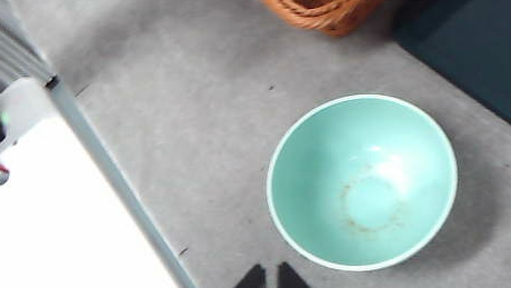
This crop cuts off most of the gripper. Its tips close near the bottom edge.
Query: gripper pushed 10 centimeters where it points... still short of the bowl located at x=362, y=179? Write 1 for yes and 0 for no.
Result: 1
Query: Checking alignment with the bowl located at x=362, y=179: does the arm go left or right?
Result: Going by the photo, right.
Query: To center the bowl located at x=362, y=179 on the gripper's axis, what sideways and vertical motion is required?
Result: Shift 7.0 centimeters to the right and 7.7 centimeters down.
